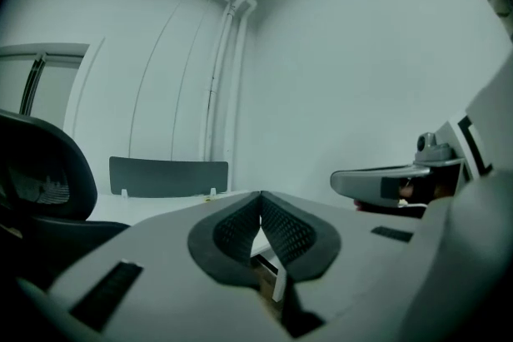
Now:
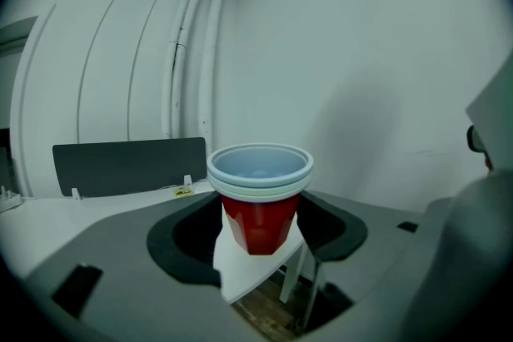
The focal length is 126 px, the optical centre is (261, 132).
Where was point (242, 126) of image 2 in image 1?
[255, 155]
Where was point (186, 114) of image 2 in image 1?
[214, 143]
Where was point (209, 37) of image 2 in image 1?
[234, 85]
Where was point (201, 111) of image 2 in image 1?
[227, 142]
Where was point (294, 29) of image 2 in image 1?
[296, 86]
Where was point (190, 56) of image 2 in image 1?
[219, 98]
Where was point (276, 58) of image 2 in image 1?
[282, 107]
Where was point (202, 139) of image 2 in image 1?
[226, 163]
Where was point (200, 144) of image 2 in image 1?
[224, 166]
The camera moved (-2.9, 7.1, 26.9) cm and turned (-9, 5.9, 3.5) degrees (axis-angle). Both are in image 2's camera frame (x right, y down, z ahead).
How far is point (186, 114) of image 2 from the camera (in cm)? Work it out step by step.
In image 1: (214, 143)
Lens distortion: too large to triangulate
Estimated depth ≈ 69.7 cm
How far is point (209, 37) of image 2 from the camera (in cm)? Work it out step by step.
In image 1: (234, 85)
Lens distortion: too large to triangulate
Estimated depth ≈ 69.1 cm
